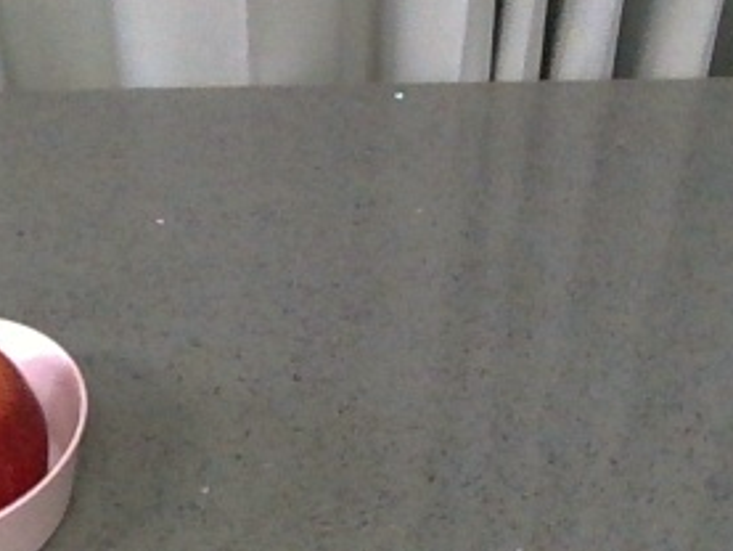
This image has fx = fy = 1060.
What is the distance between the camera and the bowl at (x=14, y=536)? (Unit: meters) Approximately 0.359 meters.
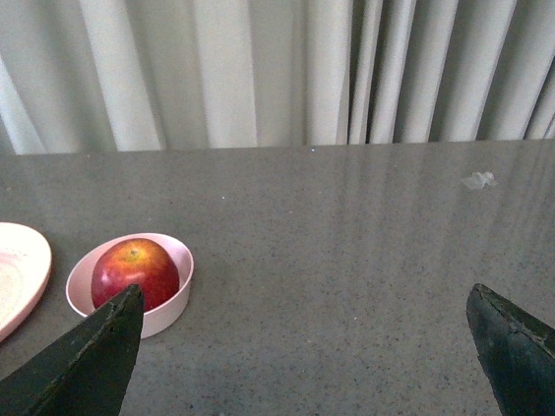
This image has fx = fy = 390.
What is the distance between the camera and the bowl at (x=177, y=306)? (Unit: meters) Approximately 0.368 meters.
